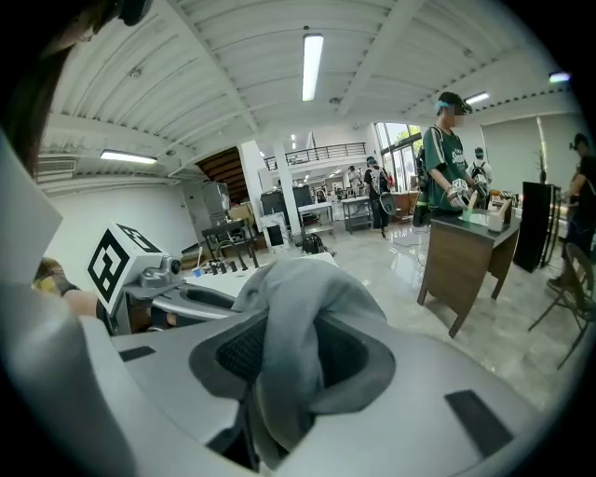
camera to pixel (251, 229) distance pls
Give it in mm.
Its depth is about 3498 millimeters.

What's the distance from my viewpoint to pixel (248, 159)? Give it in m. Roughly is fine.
Around 3.21 meters.

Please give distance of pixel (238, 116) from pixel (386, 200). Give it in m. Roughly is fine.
Estimated: 3.21 meters.

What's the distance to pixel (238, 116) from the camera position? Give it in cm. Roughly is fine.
The depth is 204 centimeters.

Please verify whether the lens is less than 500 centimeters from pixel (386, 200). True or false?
true

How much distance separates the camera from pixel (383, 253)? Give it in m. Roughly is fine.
1.90 meters.

